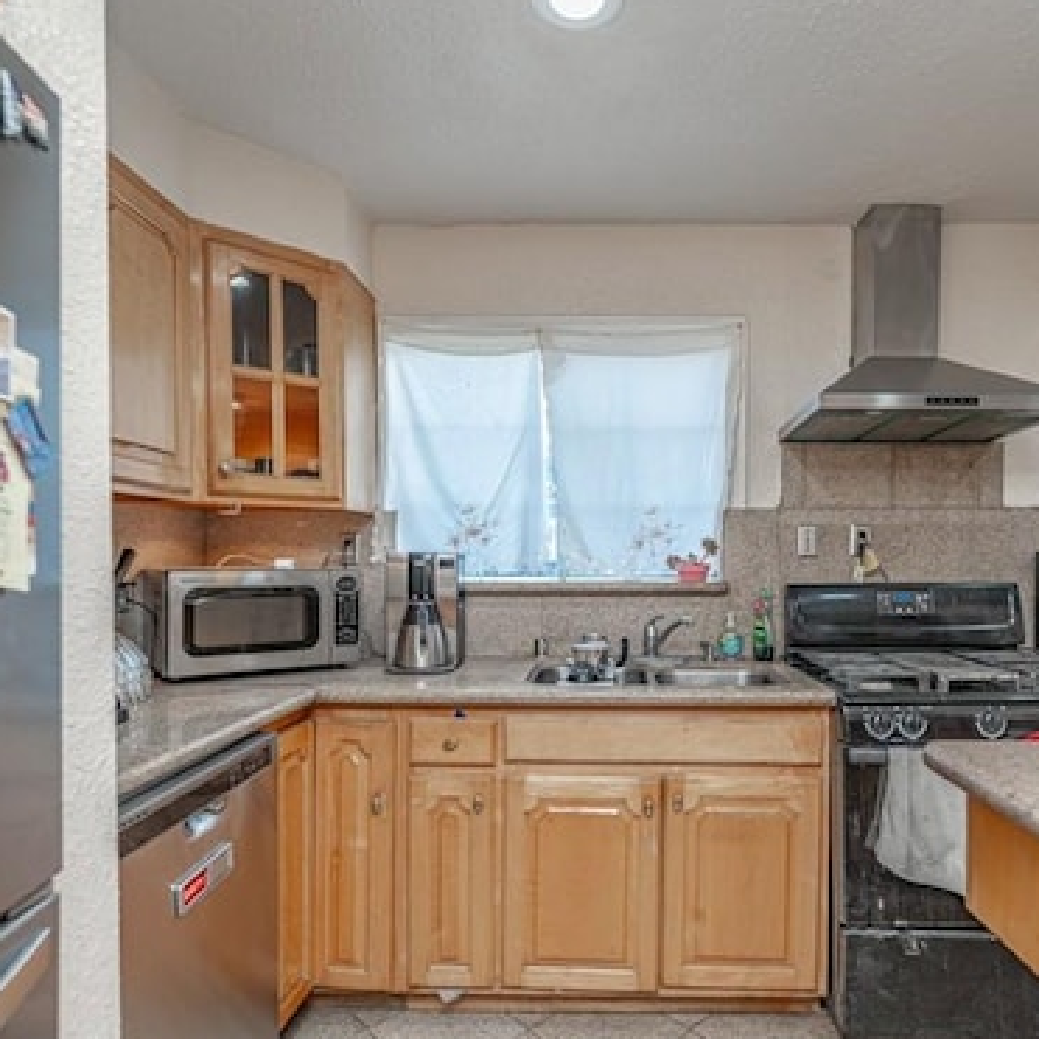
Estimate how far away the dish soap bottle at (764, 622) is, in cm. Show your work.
Edges: (763, 591), (763, 661)
Physical span ≈ 25.1 cm
Apparent span = 661 − 591 = 70 px
Focal length ≈ 720 px
Depth = focal length × physical span ÷ apparent span = 720 × 25.1 ÷ 70 = 258.2 cm
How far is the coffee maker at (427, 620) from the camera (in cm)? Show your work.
Edges: (427, 551), (427, 674)
Physical span ≈ 39.5 cm
Apparent span = 674 − 551 = 123 px
Depth = focal length × physical span ÷ apparent span = 720 × 39.5 ÷ 123 = 231.2 cm
